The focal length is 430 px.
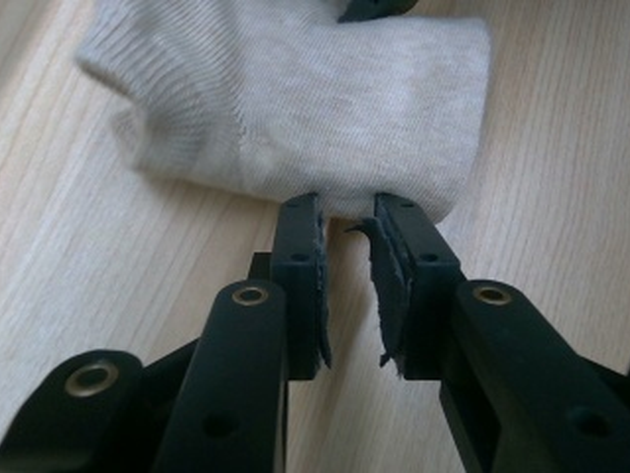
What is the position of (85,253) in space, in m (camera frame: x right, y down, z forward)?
(-0.061, 0.004, 0.113)

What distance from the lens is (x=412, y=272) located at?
0.07 m

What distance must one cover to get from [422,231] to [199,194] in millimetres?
68

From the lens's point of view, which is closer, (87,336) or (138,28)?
(138,28)

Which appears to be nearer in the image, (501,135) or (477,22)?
(477,22)

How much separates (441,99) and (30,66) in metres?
0.12

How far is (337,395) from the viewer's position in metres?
0.11

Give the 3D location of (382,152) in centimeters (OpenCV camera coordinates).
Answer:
(1.5, -1.9, 9.5)

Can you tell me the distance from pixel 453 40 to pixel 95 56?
77 millimetres

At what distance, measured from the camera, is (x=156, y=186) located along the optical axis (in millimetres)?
118

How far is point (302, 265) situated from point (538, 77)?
0.12 metres

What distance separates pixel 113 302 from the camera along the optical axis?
0.11m

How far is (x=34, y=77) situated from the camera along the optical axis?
122 mm

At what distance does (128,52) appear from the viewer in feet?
0.27

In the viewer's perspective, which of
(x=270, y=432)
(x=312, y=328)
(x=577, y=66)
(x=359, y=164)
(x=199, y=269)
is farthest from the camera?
(x=577, y=66)

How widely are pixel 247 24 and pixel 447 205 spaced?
5.9 centimetres

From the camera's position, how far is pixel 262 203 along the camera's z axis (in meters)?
0.12

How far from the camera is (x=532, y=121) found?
5.23 inches

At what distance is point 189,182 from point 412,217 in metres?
0.07

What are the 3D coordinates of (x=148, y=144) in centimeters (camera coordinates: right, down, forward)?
(-3.7, -2.1, 9.6)

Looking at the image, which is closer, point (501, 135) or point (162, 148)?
point (162, 148)

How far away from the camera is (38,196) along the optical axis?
0.378 feet

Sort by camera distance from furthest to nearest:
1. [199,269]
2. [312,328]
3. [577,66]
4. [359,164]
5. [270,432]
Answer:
[577,66] > [199,269] > [359,164] > [312,328] > [270,432]
